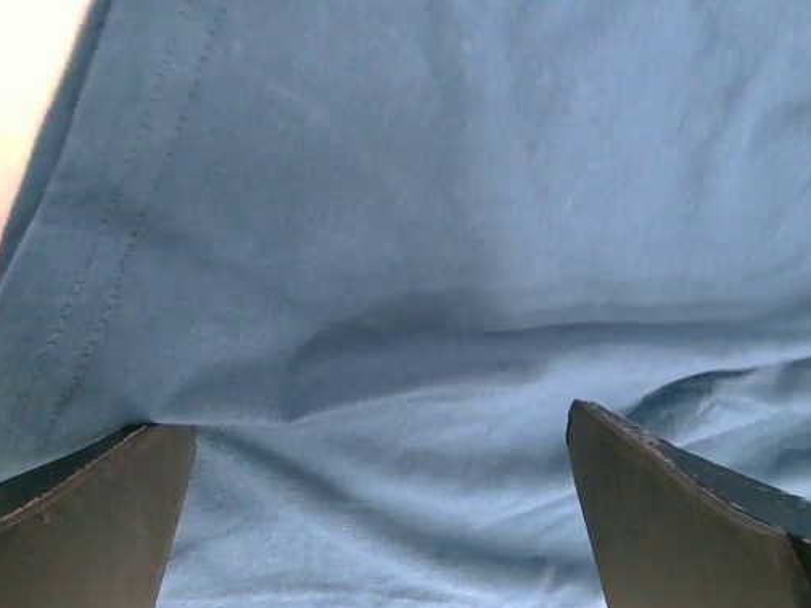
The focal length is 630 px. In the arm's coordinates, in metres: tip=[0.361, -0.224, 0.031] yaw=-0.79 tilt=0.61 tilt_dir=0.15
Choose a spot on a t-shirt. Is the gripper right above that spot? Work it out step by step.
T-shirt: at (361, 208)
Spot straight below the gripper: (354, 390)
Error right in the image: about 0.005 m
Error up in the image: about 0.046 m
Image right, in the arm's axes = (cos(yaw), sin(yaw)) = (cos(-0.79), sin(-0.79)) = (0.704, -0.710)
Image up, in the arm's axes = (-sin(yaw), cos(yaw)) = (0.710, 0.704)
Move = error right * image right + error up * image up = 0.005 * (0.704, -0.710) + 0.046 * (0.710, 0.704) = (0.036, 0.029) m
Goal = tip + move = (0.361, -0.224) + (0.036, 0.029) = (0.397, -0.195) m
Distance to move = sqrt(0.036^2 + 0.029^2) = 0.046 m
Lined up (within 0.02 m)? 0.046 >= 0.02, so no
